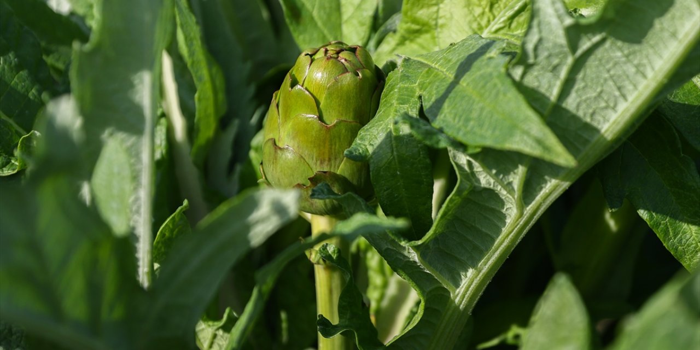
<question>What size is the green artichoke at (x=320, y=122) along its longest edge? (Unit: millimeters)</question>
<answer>98 millimeters</answer>
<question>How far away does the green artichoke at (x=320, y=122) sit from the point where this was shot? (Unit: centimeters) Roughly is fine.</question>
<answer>61 centimeters</answer>
